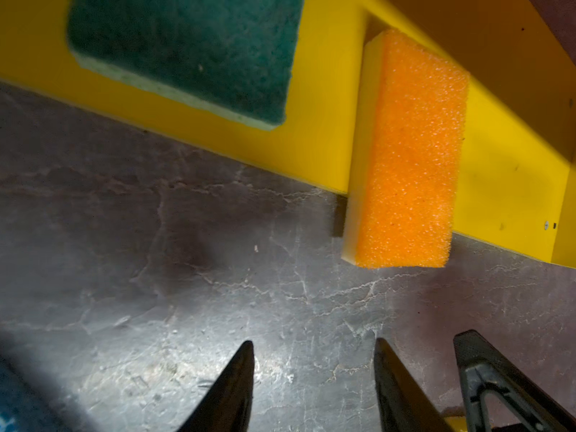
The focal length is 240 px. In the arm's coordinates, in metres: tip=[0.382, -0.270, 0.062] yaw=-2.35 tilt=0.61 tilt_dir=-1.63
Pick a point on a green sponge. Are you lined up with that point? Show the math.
Green sponge: at (207, 53)
Where the gripper would land if it went straight down: (270, 303)
Error right in the image ≈ -0.031 m
Error up in the image ≈ 0.106 m
Image right, in the arm's axes = (cos(yaw), sin(yaw)) = (cos(-2.35), sin(-2.35)) = (-0.703, -0.711)
Image up, in the arm's axes = (-sin(yaw), cos(yaw)) = (0.711, -0.703)
Move = error right * image right + error up * image up = -0.031 * (-0.703, -0.711) + 0.106 * (0.711, -0.703) = (0.097, -0.052) m
Target = tip + move = (0.382, -0.270) + (0.097, -0.052) = (0.479, -0.322) m
Distance to move = sqrt(0.097^2 + (-0.052)^2) = 0.110 m
Lined up (within 0.02 m)? 0.110 >= 0.02, so no
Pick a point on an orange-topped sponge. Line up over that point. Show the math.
Orange-topped sponge: at (414, 87)
Where the gripper would land if it went straight down: (270, 303)
Error right in the image ≈ 0.072 m
Error up in the image ≈ 0.112 m
Image right, in the arm's axes = (cos(yaw), sin(yaw)) = (cos(-2.35), sin(-2.35)) = (-0.703, -0.711)
Image up, in the arm's axes = (-sin(yaw), cos(yaw)) = (0.711, -0.703)
Move = error right * image right + error up * image up = 0.072 * (-0.703, -0.711) + 0.112 * (0.711, -0.703) = (0.029, -0.130) m
Target = tip + move = (0.382, -0.270) + (0.029, -0.130) = (0.411, -0.400) m
Distance to move = sqrt(0.029^2 + (-0.130)^2) = 0.133 m
Lined up before the move (within 0.02 m)? 0.133 >= 0.02, so no
